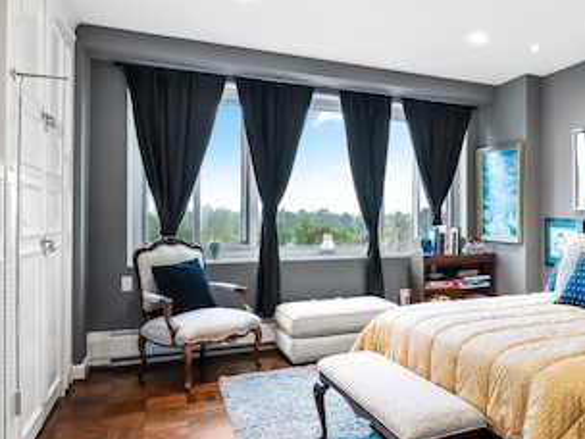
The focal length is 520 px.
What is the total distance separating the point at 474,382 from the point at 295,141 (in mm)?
3256

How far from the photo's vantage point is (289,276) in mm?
5002

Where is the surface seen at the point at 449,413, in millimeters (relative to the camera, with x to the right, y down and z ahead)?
(592, 727, 1865)

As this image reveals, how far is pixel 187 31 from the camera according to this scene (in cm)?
417

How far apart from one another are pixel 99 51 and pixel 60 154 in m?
0.98

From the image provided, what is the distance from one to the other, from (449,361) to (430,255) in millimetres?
2838

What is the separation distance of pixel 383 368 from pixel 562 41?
2964 millimetres

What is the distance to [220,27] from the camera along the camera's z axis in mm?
4021

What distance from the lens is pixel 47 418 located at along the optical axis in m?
3.46

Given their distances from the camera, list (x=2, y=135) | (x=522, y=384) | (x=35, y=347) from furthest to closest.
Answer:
(x=35, y=347) > (x=2, y=135) > (x=522, y=384)

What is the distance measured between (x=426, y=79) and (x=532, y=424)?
3839mm

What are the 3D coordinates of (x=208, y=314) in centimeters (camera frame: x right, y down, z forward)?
(-56, 71, 410)

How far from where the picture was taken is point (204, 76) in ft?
15.5

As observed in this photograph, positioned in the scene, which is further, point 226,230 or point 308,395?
point 226,230

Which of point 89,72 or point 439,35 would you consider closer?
point 439,35

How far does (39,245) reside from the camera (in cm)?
324

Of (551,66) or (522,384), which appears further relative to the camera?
(551,66)

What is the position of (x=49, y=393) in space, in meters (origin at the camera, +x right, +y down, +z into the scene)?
(-1.36, 1.03, 3.49)

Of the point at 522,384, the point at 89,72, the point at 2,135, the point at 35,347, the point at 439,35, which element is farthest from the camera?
the point at 89,72

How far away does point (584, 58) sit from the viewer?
13.2 ft

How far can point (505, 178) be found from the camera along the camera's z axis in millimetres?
4830

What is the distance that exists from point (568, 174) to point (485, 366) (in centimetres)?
301

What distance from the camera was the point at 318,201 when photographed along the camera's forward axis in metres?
5.15
